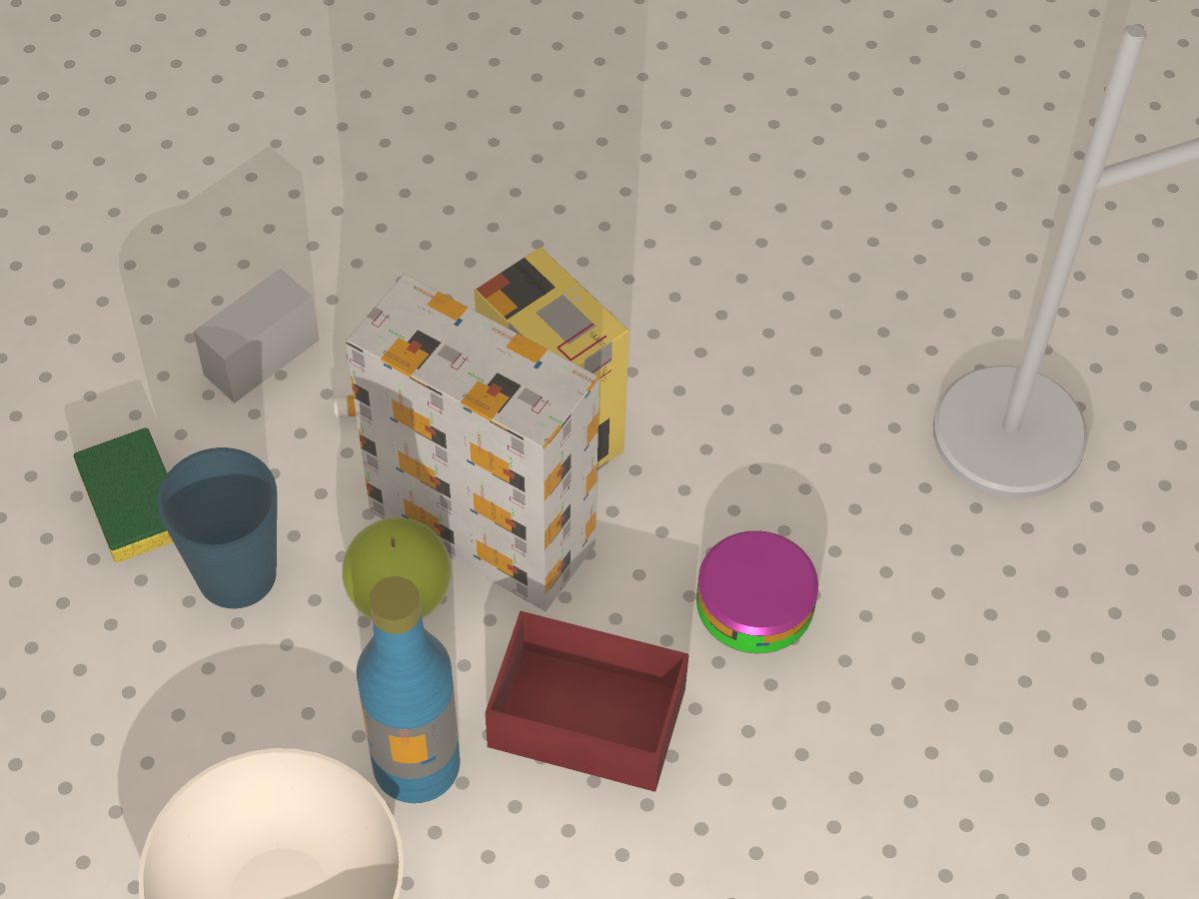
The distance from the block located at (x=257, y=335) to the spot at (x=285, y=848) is 1.3 ft.
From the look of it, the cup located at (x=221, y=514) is 5.1 ft from the camera.
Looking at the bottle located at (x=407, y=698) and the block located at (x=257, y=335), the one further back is the block.
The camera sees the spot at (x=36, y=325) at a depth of 5.5 ft.
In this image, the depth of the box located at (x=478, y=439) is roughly 4.6 ft.
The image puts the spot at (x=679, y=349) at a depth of 5.5 ft.
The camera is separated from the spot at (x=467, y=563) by 5.1 ft.
